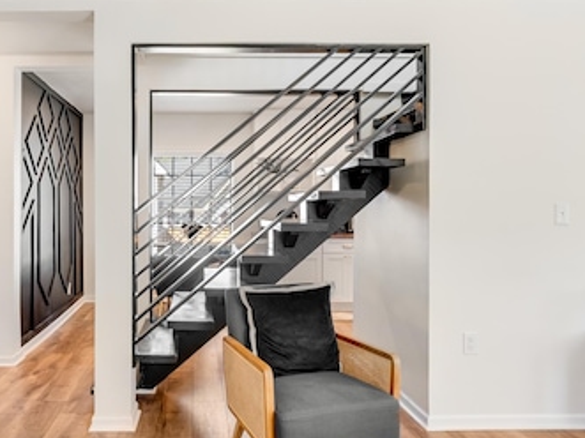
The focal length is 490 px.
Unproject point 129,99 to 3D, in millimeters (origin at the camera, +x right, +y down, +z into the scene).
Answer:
(-948, -690, 2718)

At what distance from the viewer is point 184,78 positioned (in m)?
4.27

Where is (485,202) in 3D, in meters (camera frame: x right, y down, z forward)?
(1.07, -0.10, 3.16)

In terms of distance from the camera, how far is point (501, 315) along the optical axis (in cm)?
320

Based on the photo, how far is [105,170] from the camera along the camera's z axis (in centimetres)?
270

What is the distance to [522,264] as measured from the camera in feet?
10.6

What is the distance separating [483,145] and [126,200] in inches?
82.8

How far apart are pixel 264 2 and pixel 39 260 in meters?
3.03

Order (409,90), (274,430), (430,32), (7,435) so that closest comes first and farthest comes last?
(274,430)
(7,435)
(430,32)
(409,90)

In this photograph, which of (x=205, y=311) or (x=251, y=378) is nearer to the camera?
(x=251, y=378)

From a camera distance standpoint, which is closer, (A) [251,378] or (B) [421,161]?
(A) [251,378]

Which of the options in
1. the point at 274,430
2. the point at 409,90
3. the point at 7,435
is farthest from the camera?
the point at 409,90

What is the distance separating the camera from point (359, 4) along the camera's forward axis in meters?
3.00

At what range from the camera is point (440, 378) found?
123 inches

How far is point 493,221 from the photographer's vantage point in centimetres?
317

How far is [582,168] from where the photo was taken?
3.27 metres

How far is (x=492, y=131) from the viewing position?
10.4ft

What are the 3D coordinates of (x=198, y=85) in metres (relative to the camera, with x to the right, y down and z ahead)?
(-0.87, -1.20, 4.35)

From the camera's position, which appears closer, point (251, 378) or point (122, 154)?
point (251, 378)

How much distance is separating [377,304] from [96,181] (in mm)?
2200

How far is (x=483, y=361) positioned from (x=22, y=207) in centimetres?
352

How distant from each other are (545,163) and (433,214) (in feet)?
2.33

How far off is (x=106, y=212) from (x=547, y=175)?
2571 mm
